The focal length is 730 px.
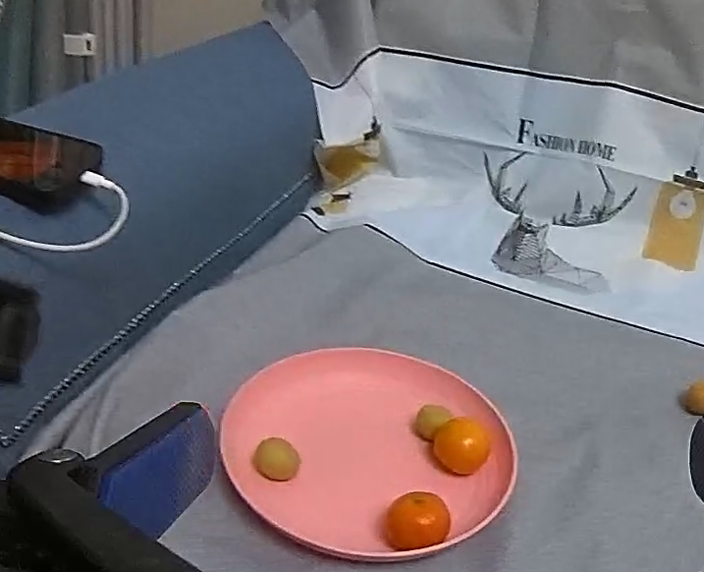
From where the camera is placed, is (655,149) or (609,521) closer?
(609,521)

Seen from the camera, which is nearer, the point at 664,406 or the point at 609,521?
the point at 609,521

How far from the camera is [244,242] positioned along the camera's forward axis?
0.705 m

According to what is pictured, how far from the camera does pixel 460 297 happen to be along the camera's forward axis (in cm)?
69.4

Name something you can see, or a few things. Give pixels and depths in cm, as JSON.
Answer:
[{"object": "blue sofa armrest", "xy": [146, 172], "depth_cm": 55.9}, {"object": "pink plate", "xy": [333, 419], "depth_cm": 52.9}, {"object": "phone", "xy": [0, 156], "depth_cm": 47.4}]

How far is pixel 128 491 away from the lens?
4.01 inches

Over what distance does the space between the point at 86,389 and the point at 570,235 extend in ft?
1.727

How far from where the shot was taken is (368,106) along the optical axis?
0.801 m

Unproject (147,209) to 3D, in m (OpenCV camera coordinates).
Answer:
(-0.157, -0.056, 0.548)

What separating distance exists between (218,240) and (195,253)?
0.122 feet

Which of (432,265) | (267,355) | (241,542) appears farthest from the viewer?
(432,265)

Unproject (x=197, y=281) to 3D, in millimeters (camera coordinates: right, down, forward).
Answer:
(-135, -3, 636)

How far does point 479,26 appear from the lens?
79.3 cm

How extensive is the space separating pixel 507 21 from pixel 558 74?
3.33 inches

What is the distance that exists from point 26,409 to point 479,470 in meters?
0.306

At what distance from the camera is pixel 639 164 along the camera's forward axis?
2.514ft

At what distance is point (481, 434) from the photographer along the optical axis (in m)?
0.488

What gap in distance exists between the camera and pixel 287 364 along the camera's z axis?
545 mm
